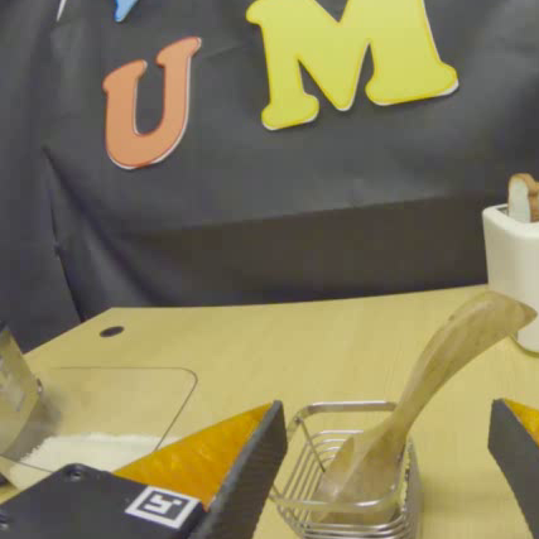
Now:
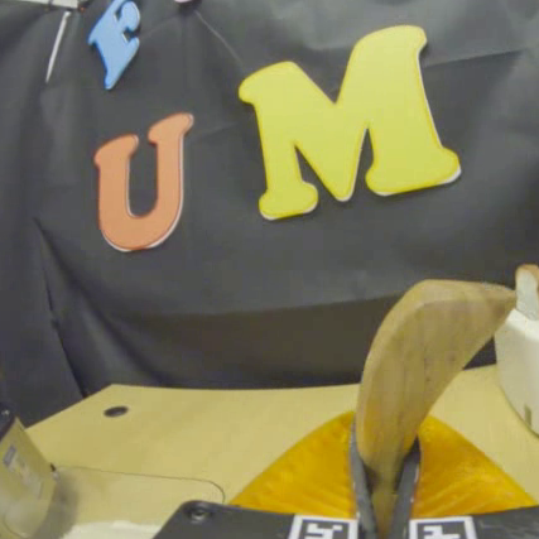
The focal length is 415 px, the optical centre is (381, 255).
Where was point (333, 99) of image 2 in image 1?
[337, 17]
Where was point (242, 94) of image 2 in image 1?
[250, 15]
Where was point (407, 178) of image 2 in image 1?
[406, 89]
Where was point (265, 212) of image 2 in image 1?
[267, 123]
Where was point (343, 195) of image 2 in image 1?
[344, 105]
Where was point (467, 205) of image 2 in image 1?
[464, 117]
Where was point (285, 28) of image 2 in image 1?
out of view
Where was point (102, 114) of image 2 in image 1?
[112, 44]
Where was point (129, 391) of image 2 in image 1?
[126, 313]
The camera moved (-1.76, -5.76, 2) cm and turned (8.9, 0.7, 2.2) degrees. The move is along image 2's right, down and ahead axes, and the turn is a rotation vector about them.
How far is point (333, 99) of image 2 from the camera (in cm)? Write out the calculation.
In image 1: (337, 17)
Lens distortion: too large to triangulate
Depth by eye ≈ 62.9 cm
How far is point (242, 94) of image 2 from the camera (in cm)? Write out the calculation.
In image 1: (250, 15)
Lens distortion: too large to triangulate
Depth by eye ≈ 67.5 cm
